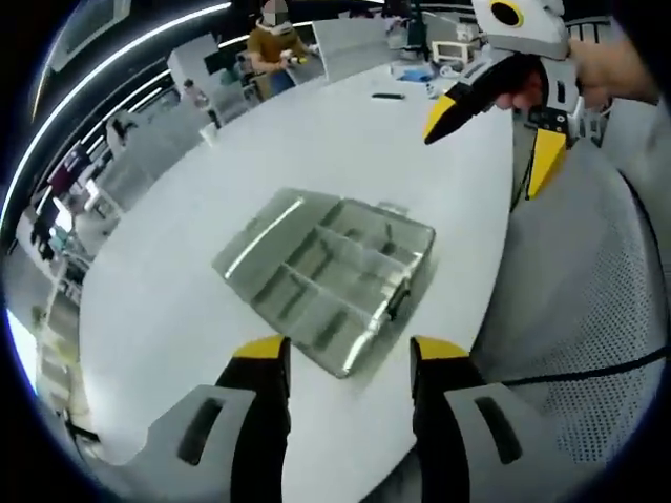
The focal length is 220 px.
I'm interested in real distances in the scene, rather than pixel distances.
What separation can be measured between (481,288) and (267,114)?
0.936 m

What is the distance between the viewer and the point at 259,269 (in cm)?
26.1

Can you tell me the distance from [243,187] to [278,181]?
0.090m

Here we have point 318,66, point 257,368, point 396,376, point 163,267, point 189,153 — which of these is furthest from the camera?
point 318,66

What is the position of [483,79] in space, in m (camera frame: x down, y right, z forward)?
(-0.144, 0.122, 0.112)

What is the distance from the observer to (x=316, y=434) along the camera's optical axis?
156 millimetres

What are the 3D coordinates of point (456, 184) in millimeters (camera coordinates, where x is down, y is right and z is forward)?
(-103, 185, 296)

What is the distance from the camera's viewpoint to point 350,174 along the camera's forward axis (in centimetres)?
36.2

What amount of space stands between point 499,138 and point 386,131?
0.269 meters

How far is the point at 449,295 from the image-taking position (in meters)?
0.207

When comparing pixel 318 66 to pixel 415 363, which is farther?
pixel 318 66

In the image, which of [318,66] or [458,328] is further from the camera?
[318,66]

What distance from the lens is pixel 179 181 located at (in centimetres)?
60.4

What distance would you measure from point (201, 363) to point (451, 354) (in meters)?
0.279

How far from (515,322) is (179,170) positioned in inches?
40.85

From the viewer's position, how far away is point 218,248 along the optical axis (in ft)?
1.094

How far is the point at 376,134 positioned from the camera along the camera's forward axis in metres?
0.433

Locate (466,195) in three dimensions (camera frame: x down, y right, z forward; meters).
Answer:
(-0.080, 0.191, 0.278)

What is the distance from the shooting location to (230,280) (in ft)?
0.828

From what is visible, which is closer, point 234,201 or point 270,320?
point 270,320

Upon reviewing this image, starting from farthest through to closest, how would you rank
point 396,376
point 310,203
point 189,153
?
1. point 189,153
2. point 310,203
3. point 396,376

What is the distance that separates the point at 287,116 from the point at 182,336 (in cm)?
74.1

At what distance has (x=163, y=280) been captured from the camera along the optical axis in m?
0.326
